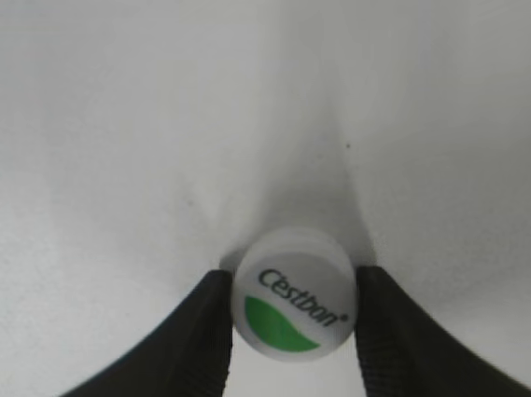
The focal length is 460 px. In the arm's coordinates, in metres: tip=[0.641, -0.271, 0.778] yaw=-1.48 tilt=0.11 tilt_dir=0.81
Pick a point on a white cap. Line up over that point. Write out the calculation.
White cap: at (295, 289)
Spot straight below the gripper: (296, 302)
Gap right in the picture ~ 0.001 m
Gap up in the picture ~ 0.012 m
Picture right, in the arm's axes = (cos(yaw), sin(yaw)) = (cos(-1.48), sin(-1.48)) = (0.091, -0.996)
Picture up, in the arm's axes = (-sin(yaw), cos(yaw)) = (0.996, 0.091)
Move = gap right * picture right + gap up * picture up = 0.001 * (0.091, -0.996) + 0.012 * (0.996, 0.091) = (0.012, 0.000) m
Goal = tip + move = (0.641, -0.271) + (0.012, 0.000) = (0.653, -0.271) m
Length of the move = sqrt(0.012**2 + 0.000**2) = 0.012 m
Lined up before the move (within 0.02 m)? 0.012 < 0.02, so yes
